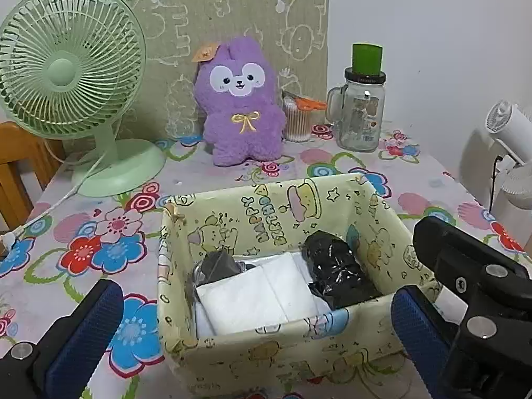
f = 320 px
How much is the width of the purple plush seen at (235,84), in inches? 4.7 inches
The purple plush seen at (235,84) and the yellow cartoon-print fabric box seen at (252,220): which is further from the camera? That would be the purple plush.
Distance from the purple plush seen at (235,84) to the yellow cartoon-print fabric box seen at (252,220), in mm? Approximately 278 millimetres.
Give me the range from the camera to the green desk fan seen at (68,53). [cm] It's about 31.3 centimetres away.
